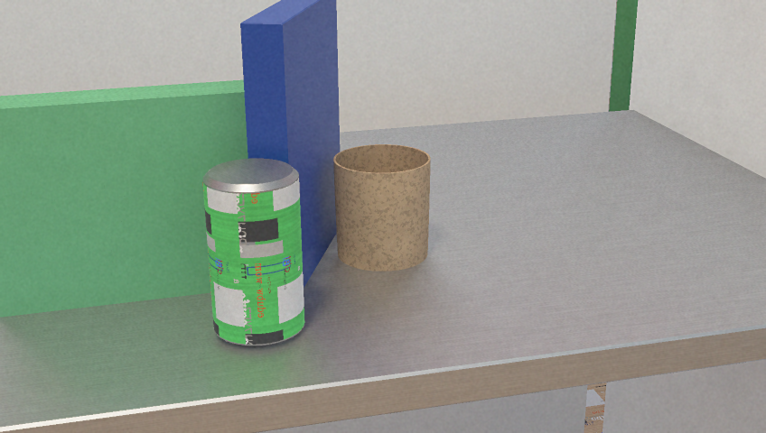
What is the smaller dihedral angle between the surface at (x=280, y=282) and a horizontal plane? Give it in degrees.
90 deg

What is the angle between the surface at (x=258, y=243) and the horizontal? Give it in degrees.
90 deg

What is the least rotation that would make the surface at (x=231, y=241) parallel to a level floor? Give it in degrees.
90 deg

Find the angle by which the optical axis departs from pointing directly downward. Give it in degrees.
69 deg

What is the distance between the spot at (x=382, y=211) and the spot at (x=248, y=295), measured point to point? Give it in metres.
0.163 m

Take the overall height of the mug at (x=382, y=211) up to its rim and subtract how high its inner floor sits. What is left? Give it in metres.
0.080 m

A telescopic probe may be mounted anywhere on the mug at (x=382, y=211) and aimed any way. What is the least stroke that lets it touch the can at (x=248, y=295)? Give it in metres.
0.094 m

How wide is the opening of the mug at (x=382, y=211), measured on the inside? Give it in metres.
0.077 m

